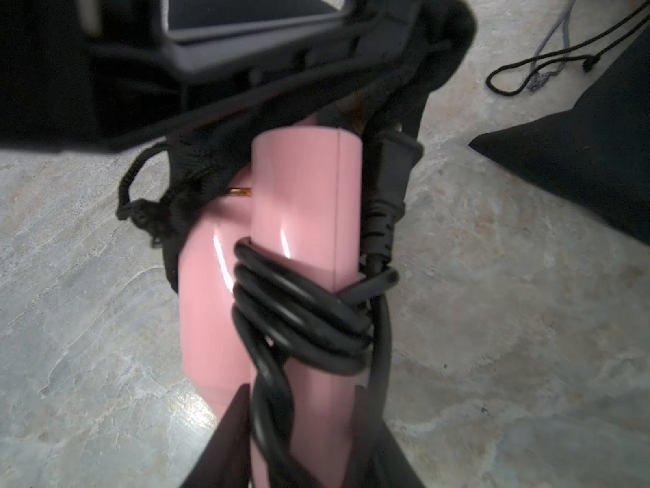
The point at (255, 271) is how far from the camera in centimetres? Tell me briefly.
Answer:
The point at (255, 271) is at a depth of 8.0 cm.
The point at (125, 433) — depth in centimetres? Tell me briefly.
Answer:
The camera depth at the point at (125, 433) is 20.7 cm.
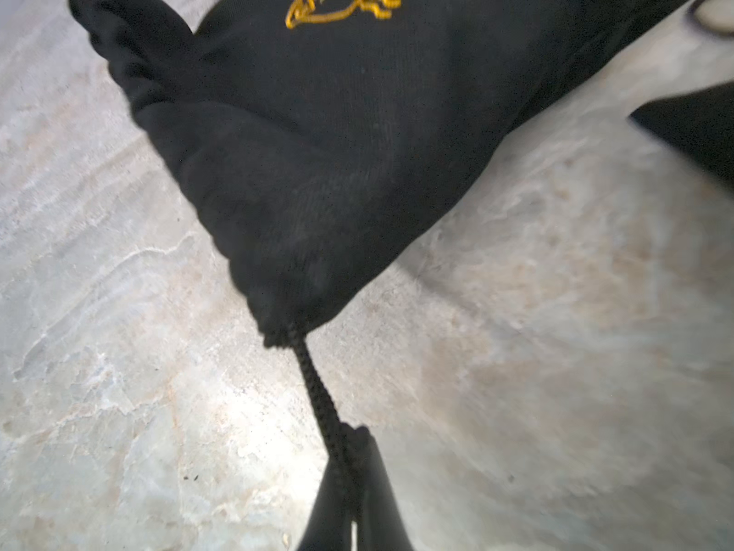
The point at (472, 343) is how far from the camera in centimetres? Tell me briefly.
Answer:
The point at (472, 343) is at a depth of 15.7 cm.
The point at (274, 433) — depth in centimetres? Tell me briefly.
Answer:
The camera depth at the point at (274, 433) is 16.7 cm.
